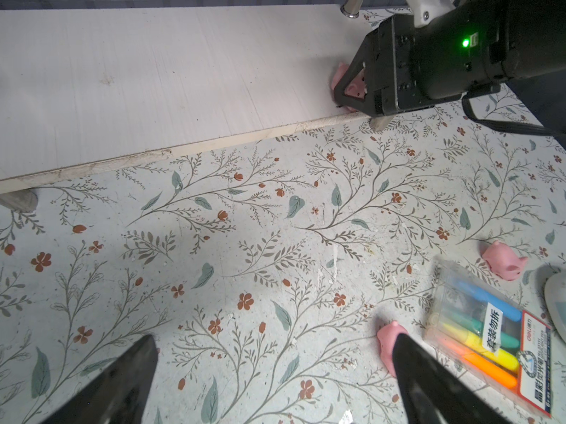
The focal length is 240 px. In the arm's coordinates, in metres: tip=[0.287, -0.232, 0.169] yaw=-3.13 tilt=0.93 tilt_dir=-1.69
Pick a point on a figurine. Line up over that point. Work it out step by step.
Figurine: pixel (388, 333)
Going straight down, the gripper lands at: (245, 343)
Error right in the image ≈ 0.143 m
Error up in the image ≈ 0.006 m
Image right, in the arm's axes = (cos(yaw), sin(yaw)) = (cos(-3.13), sin(-3.13)) = (-1.000, -0.012)
Image up, in the arm's axes = (-sin(yaw), cos(yaw)) = (0.012, -1.000)
Move = error right · image right + error up · image up = 0.143 · (-1.000, -0.012) + 0.006 · (0.012, -1.000) = (-0.143, -0.008) m
New position = tip + move = (0.287, -0.232) + (-0.143, -0.008) = (0.144, -0.240) m
Length of the move = √((-0.143)² + (-0.008)²) = 0.143 m
Lined up before moving (within 0.02 m)? 0.143 ≥ 0.02, so no
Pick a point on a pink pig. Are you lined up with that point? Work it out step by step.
Pink pig: pixel (506, 265)
Going straight down, the gripper lands at: (245, 343)
Error right in the image ≈ 0.323 m
Error up in the image ≈ 0.076 m
Image right, in the arm's axes = (cos(yaw), sin(yaw)) = (cos(-3.13), sin(-3.13)) = (-1.000, -0.012)
Image up, in the arm's axes = (-sin(yaw), cos(yaw)) = (0.012, -1.000)
Move = error right · image right + error up · image up = 0.323 · (-1.000, -0.012) + 0.076 · (0.012, -1.000) = (-0.322, -0.080) m
New position = tip + move = (0.287, -0.232) + (-0.322, -0.080) = (-0.035, -0.312) m
Length of the move = √((-0.322)² + (-0.080)²) = 0.332 m
Lined up (within 0.02 m)? 0.332 ≥ 0.02, so no
